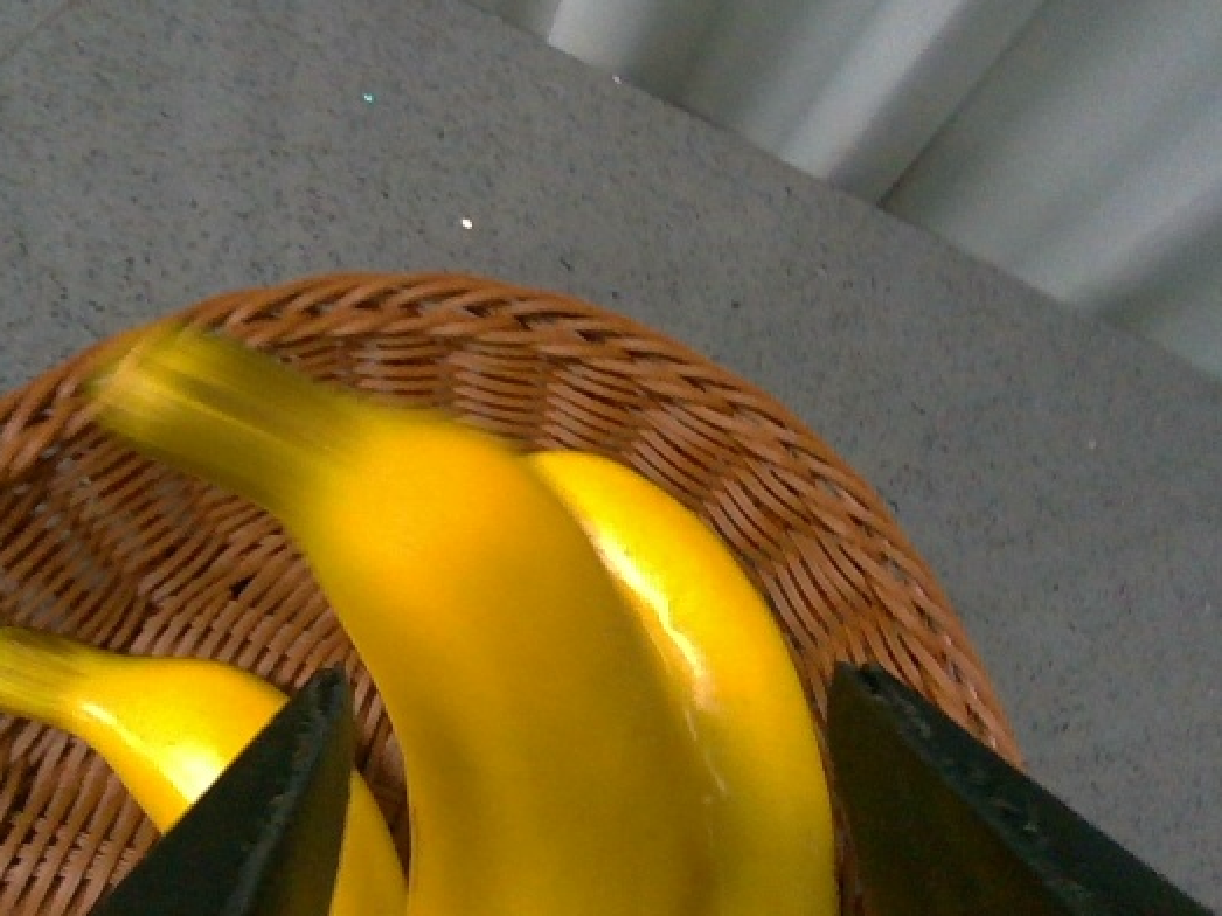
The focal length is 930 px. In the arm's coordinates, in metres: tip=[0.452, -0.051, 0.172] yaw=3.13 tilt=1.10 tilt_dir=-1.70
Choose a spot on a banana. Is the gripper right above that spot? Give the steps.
Banana: pixel (167, 723)
Where the gripper would land: (478, 773)
Offset right in the image ~ -0.050 m
Offset up in the image ~ 0.022 m
Image right, in the arm's axes = (cos(yaw), sin(yaw)) = (cos(3.13), sin(3.13)) = (-1.000, 0.012)
Image up, in the arm's axes = (-sin(yaw), cos(yaw)) = (-0.012, -1.000)
Move = offset right * image right + offset up * image up = -0.050 * (-1.000, 0.012) + 0.022 * (-0.012, -1.000) = (0.050, -0.023) m
New position = tip + move = (0.452, -0.051) + (0.050, -0.023) = (0.502, -0.074) m
Distance to move = sqrt(0.050**2 + (-0.023)**2) = 0.055 m
Lined up (within 0.02 m)? 0.055 >= 0.02, so no
